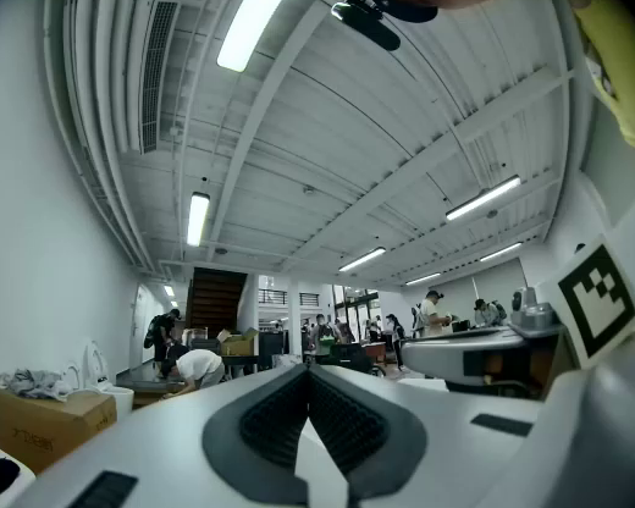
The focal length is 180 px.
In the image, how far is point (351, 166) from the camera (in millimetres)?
2046

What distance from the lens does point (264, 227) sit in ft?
9.59

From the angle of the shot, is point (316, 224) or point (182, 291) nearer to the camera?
point (316, 224)

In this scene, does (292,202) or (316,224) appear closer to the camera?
(292,202)

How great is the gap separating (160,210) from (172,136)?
127.7 cm

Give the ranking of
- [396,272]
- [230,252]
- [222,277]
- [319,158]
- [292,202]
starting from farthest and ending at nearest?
1. [396,272]
2. [222,277]
3. [230,252]
4. [292,202]
5. [319,158]

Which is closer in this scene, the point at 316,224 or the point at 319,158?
the point at 319,158

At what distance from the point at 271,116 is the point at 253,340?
370.9cm

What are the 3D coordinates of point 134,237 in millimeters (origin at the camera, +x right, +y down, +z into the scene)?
(-2739, -334, 2063)

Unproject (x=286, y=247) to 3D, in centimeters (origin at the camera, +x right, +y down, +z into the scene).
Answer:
(-61.3, -13.9, 362.6)

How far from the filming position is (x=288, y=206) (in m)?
2.55

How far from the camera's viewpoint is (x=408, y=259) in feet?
15.25

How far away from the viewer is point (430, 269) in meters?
5.01

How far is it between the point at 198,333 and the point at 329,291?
11.353 feet

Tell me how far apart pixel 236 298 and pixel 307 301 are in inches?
75.86

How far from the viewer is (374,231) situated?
336.6 centimetres

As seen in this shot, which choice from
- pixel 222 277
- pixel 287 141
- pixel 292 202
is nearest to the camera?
pixel 287 141

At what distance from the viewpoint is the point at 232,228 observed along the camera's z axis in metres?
2.84

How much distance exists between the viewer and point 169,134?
1.29 meters

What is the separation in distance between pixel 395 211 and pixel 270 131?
215.8 centimetres

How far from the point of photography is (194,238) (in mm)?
2272

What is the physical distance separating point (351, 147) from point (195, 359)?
9.642 feet

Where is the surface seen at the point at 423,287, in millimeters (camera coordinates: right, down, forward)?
(3179, 945, 5140)
